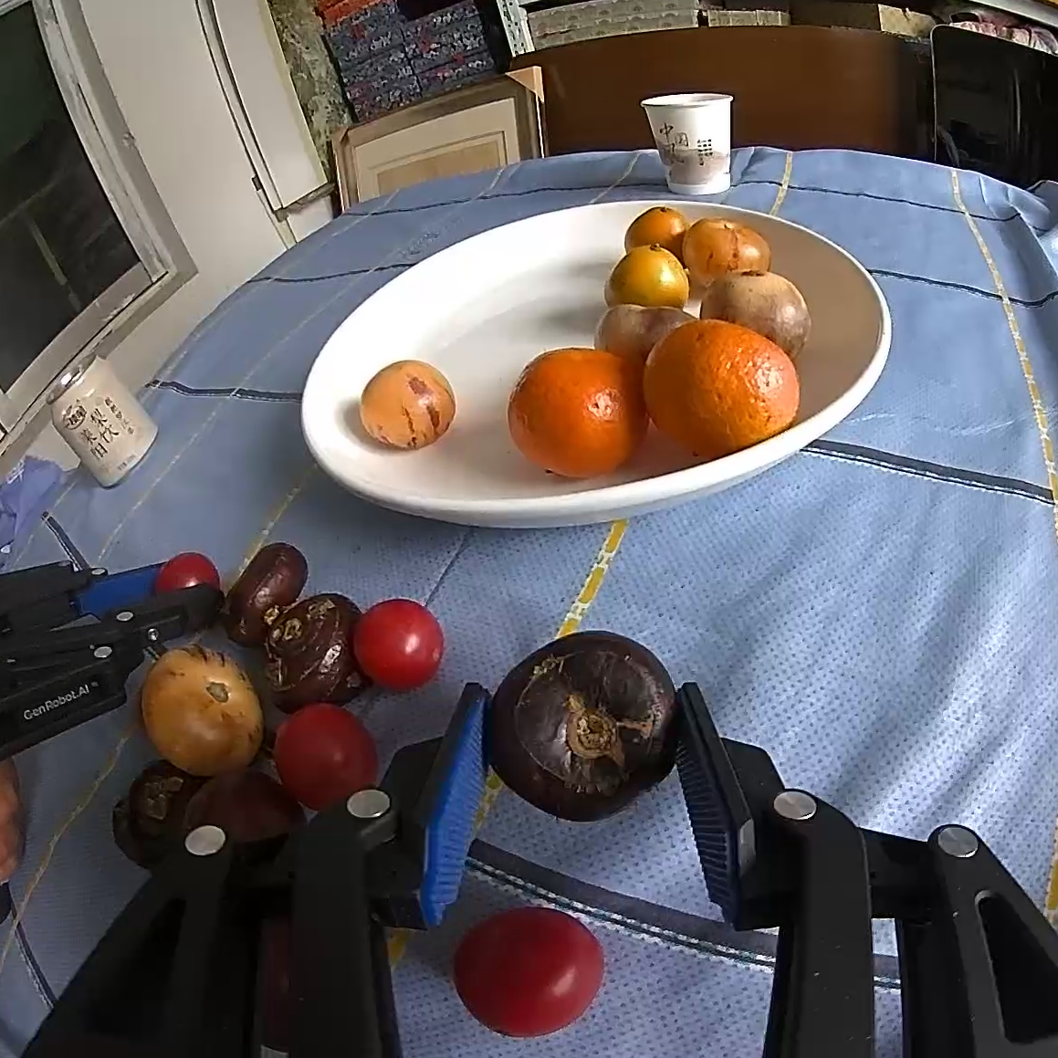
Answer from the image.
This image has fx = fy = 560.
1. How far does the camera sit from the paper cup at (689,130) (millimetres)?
Roughly 336 mm.
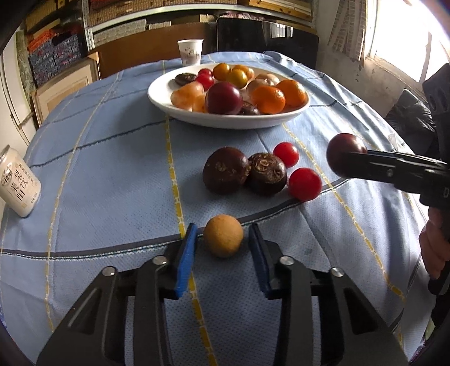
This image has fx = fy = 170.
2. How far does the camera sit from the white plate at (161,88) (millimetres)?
Roughly 243 mm.
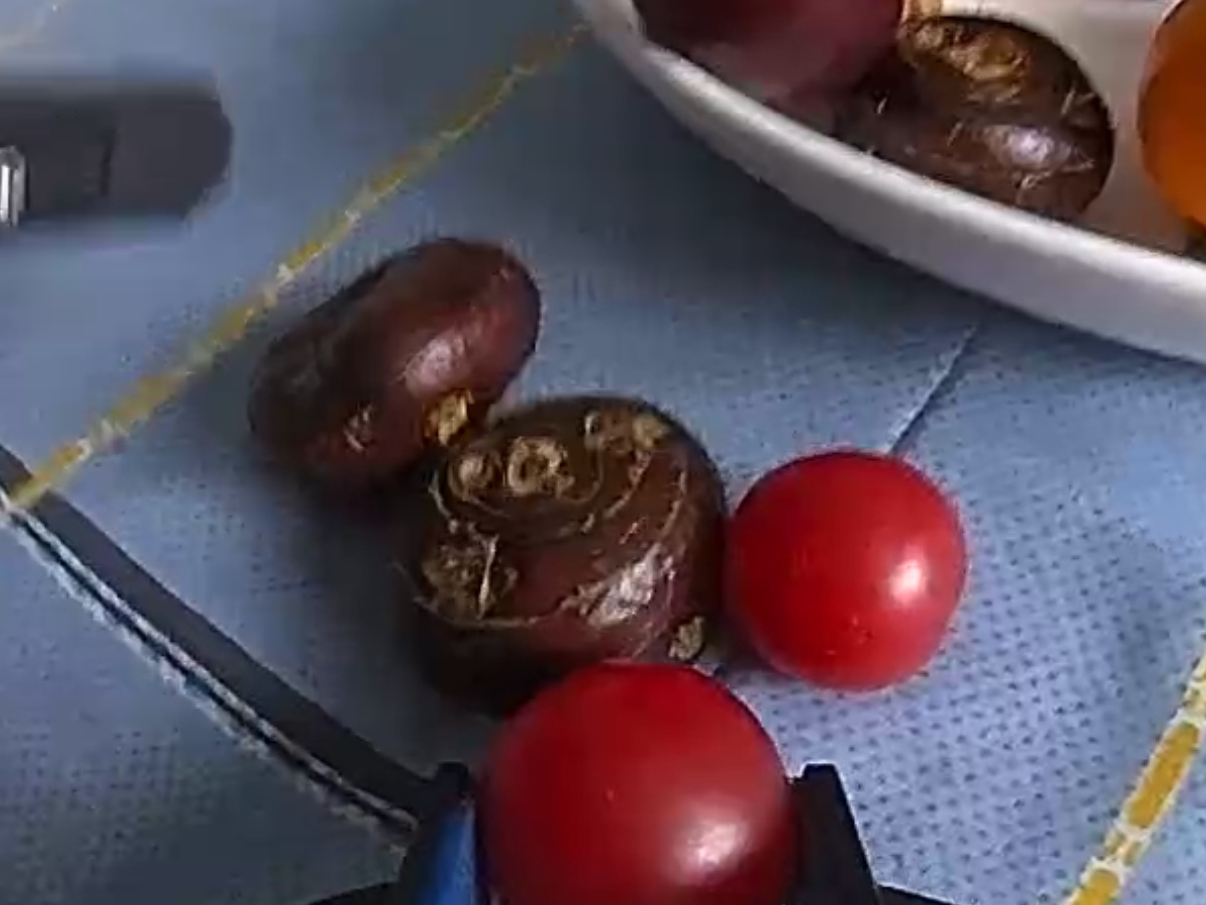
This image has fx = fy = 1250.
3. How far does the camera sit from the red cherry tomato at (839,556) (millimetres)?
Roughly 133 mm.
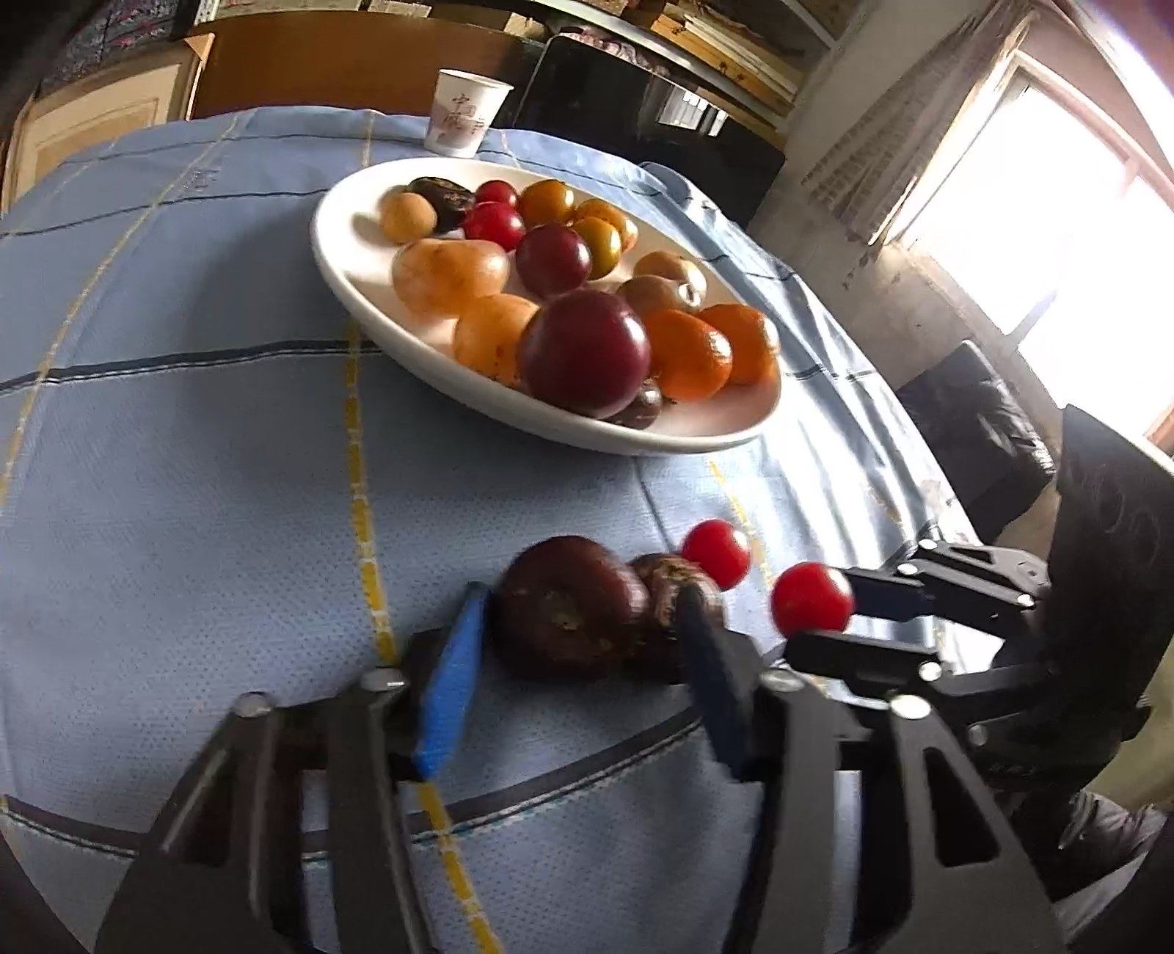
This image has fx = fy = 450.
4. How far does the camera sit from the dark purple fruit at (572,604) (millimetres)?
Roughly 110 mm.
